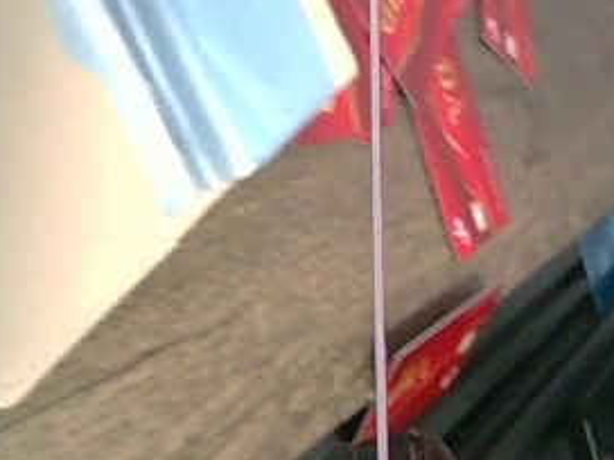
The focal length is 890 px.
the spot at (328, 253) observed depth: 10.1 inches
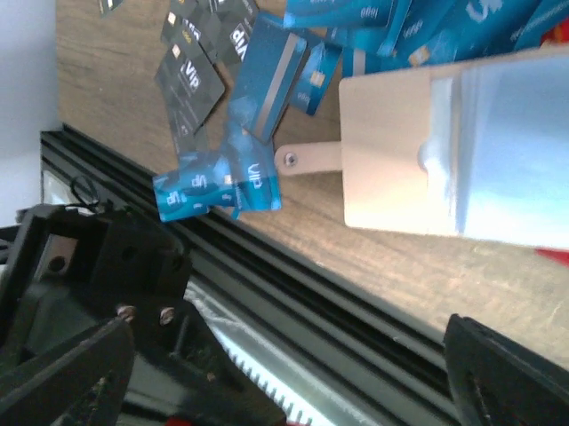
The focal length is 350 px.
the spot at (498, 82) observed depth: 7.2 inches
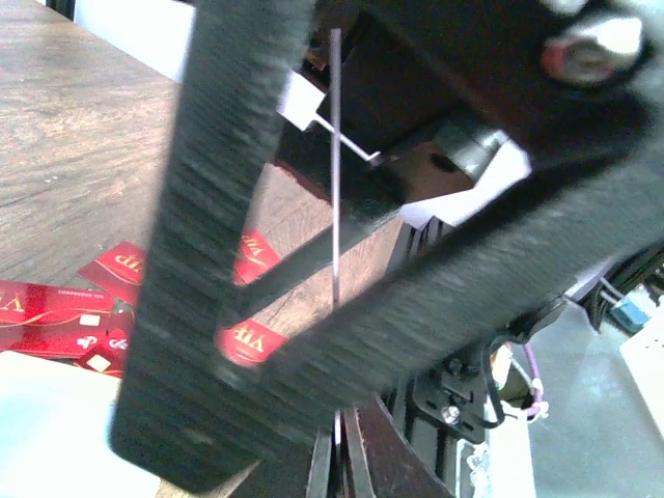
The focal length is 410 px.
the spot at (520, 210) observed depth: 1.7 inches
